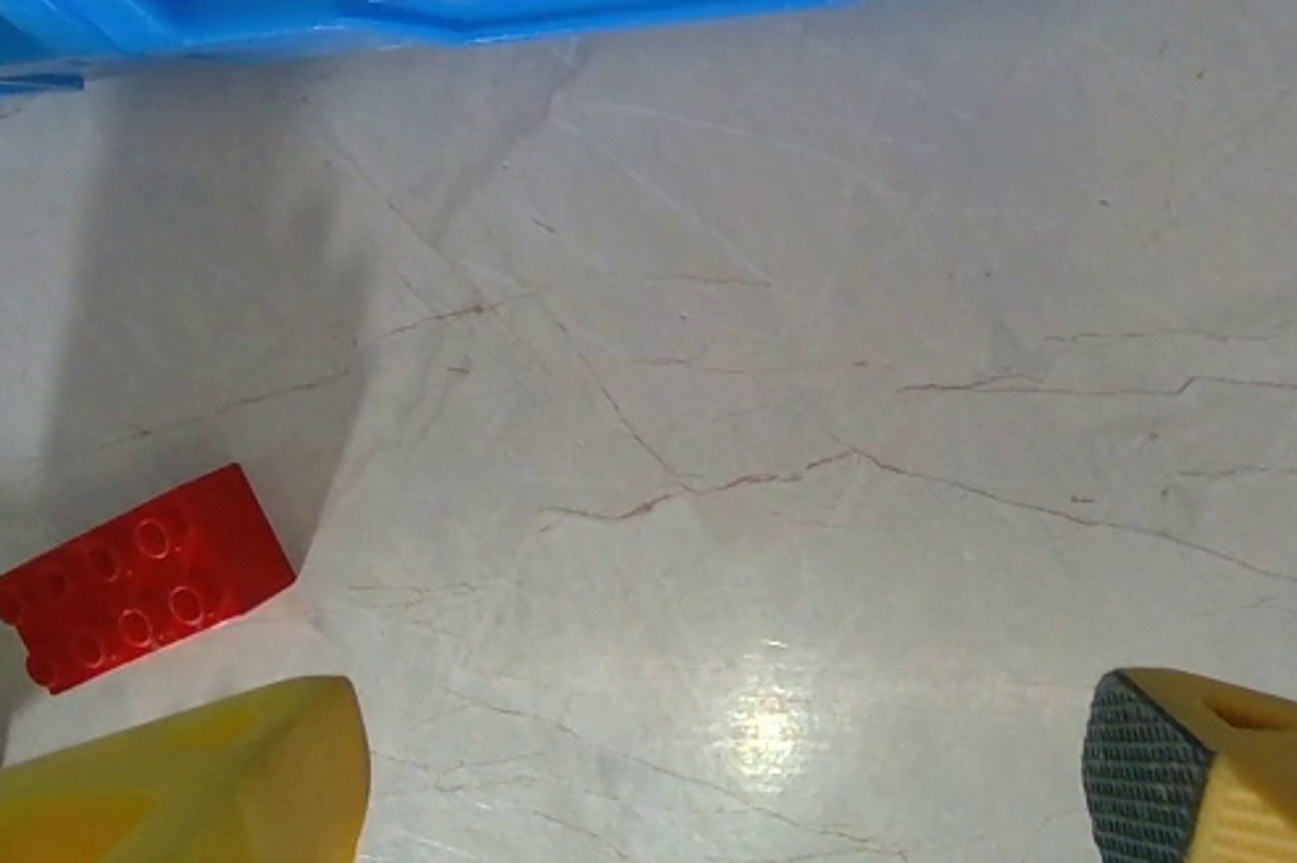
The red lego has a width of 3.0 centimetres.
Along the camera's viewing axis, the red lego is 22.4 centimetres out.
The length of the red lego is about 6.4 centimetres.
